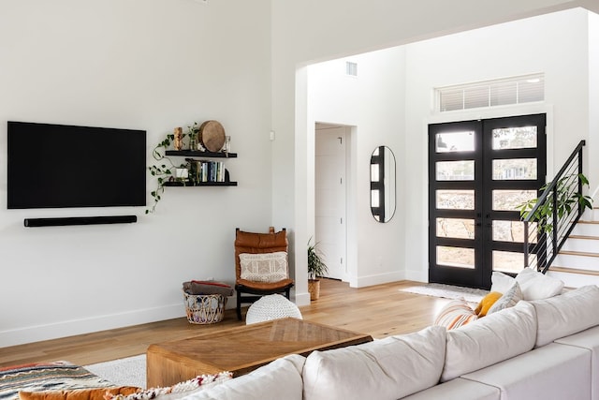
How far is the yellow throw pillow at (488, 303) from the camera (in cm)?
365.8
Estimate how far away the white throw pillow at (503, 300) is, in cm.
335.9
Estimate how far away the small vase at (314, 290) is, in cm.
729.3
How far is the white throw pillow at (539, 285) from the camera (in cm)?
359.8
